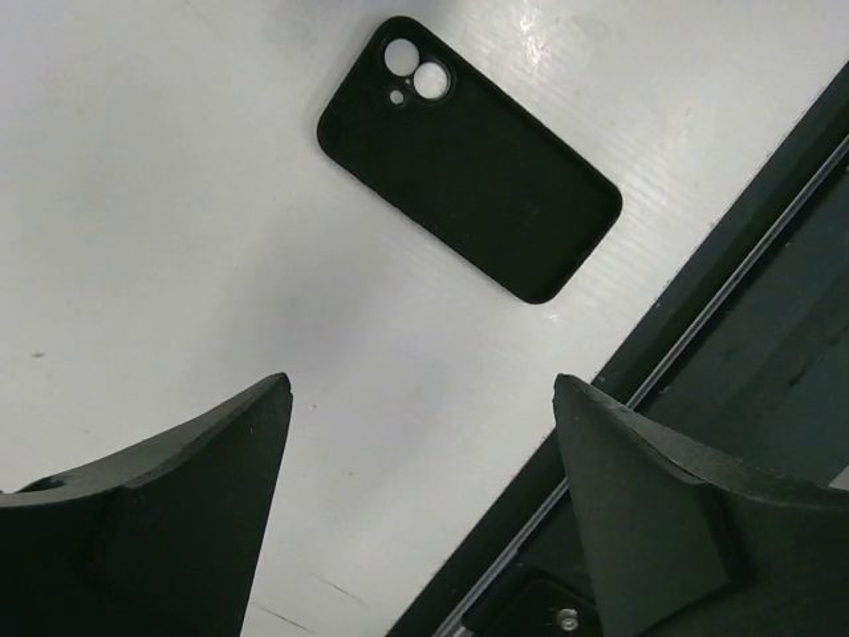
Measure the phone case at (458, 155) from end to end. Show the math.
Actual size ≈ 15.3 cm
Edges: (350, 71), (586, 255)
Size in pixels = √((586 − 350)² + (255 − 71)²) = 299 px
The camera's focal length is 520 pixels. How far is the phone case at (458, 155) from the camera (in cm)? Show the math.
Distance = focal length × actual size ÷ size in pixels = 520 × 15.3 ÷ 299 = 26.6 cm
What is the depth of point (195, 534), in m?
0.090
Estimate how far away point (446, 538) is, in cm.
32.9
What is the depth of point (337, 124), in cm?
25.8
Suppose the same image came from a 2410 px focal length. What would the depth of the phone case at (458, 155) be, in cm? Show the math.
Distance = focal length × actual size ÷ size in pixels = 2410 × 15.3 ÷ 299 = 123.3 cm
